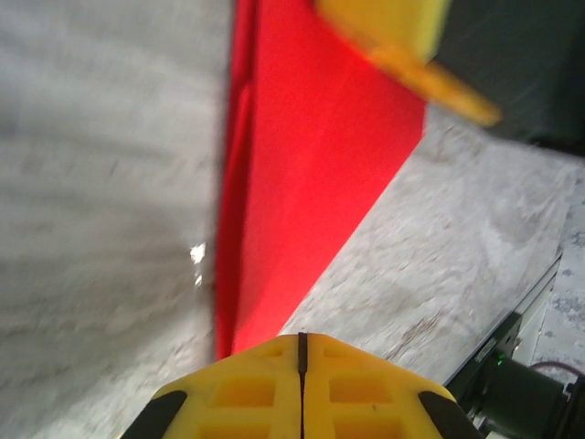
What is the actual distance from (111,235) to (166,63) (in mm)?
41

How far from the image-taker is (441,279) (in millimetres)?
228

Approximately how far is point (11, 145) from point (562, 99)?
118 mm

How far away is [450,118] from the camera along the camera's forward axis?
0.595ft

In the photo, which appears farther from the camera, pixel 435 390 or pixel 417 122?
pixel 417 122

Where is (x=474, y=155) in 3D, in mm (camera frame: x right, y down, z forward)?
(107, -39, 215)

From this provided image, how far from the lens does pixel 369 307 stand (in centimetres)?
17.3

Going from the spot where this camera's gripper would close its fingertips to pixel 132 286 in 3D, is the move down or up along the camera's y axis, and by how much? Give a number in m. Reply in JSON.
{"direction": "up", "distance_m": 0.019}

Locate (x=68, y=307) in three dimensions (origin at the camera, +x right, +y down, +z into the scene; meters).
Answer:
(-0.051, 0.019, 0.079)

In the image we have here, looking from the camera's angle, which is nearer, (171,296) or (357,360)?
(357,360)

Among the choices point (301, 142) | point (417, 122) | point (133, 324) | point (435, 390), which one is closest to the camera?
point (435, 390)

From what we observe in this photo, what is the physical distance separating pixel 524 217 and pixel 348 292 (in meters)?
0.264

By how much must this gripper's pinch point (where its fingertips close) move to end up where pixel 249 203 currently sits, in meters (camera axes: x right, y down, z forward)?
(-0.015, -0.040, 0.011)

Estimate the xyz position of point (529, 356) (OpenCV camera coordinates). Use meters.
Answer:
(0.370, 0.216, 0.564)

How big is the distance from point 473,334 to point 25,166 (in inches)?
13.49

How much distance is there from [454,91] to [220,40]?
0.200ft

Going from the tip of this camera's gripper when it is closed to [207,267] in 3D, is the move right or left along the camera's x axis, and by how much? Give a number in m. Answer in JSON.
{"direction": "left", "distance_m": 0.027}

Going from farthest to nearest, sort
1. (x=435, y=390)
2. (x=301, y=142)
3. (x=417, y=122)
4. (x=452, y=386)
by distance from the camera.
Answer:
(x=452, y=386) → (x=417, y=122) → (x=301, y=142) → (x=435, y=390)

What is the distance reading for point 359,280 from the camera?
160mm

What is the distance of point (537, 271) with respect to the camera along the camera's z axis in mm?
449

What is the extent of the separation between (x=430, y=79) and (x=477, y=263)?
0.712 ft

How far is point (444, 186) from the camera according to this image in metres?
0.197

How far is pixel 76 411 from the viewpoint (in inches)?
3.38

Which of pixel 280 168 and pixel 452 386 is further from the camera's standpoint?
pixel 452 386

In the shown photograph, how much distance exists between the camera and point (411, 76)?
0.106 metres

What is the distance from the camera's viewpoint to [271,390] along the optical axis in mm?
69

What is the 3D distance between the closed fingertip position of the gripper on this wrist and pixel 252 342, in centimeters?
3.2
